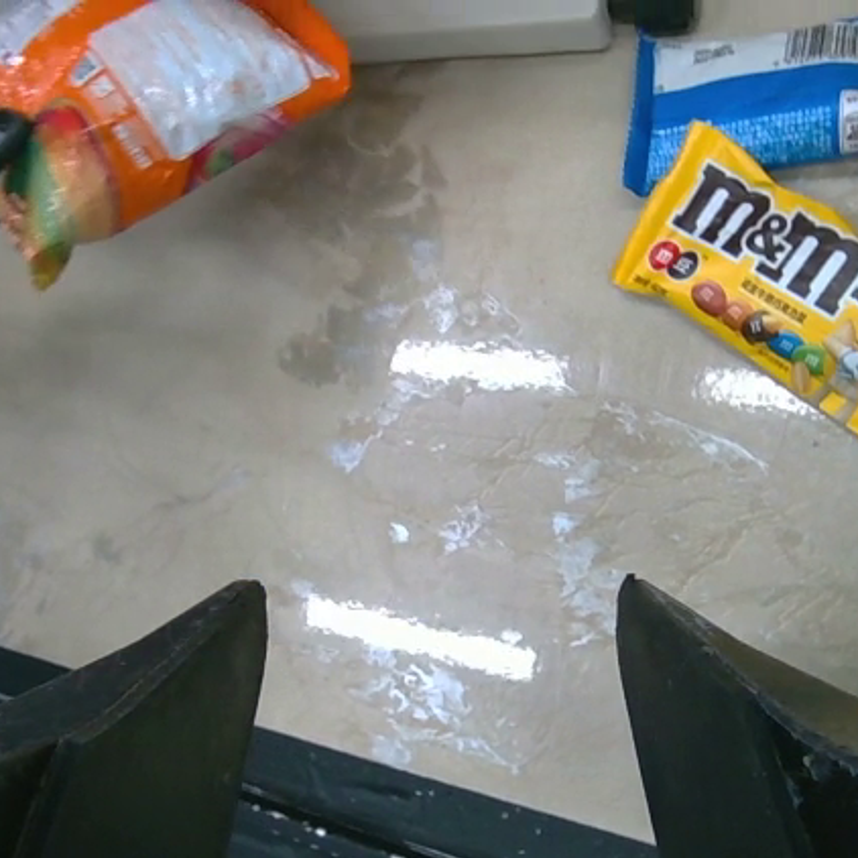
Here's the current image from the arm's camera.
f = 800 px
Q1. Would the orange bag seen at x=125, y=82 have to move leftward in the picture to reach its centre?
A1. No

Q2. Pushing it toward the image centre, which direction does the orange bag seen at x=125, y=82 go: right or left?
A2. Right

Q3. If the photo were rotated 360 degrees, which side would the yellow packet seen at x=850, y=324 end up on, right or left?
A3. Right

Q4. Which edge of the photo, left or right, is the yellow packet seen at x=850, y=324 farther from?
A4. Left

